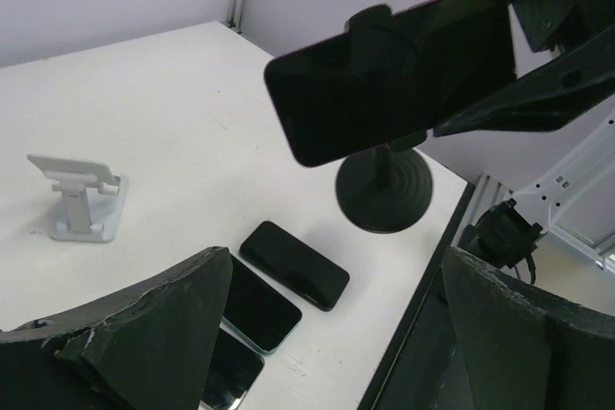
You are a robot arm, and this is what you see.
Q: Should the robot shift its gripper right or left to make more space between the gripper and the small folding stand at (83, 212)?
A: right
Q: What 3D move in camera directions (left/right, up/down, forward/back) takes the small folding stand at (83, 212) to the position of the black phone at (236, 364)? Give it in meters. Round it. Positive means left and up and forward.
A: (-0.17, -0.16, 0.00)
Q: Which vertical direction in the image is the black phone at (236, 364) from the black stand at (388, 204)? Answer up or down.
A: down
